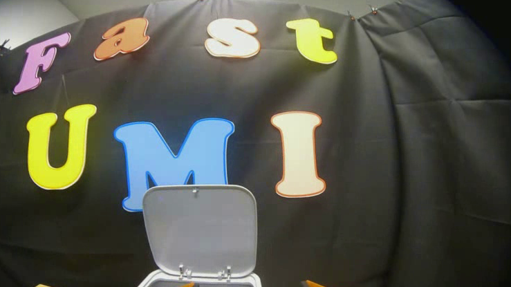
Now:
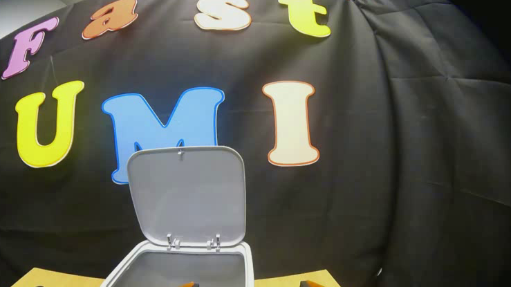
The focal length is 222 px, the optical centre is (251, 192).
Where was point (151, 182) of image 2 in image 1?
[166, 217]
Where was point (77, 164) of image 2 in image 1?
[87, 189]
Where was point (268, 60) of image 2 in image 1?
[277, 89]
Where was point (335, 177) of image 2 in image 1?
[340, 206]
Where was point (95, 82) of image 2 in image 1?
[107, 107]
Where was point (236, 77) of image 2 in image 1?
[245, 107]
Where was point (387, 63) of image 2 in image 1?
[392, 88]
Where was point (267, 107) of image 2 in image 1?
[275, 139]
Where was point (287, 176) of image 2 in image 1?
[295, 206]
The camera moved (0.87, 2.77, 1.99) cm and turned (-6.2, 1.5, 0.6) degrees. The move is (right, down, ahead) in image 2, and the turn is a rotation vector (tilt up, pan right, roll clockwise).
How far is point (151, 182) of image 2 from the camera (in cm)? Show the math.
Match in image 1: (166, 217)
Lens distortion: too large to triangulate
Depth by eye: about 33.7 cm
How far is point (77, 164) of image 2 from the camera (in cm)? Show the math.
Match in image 1: (87, 189)
Lens distortion: too large to triangulate
Depth by eye: about 50.3 cm
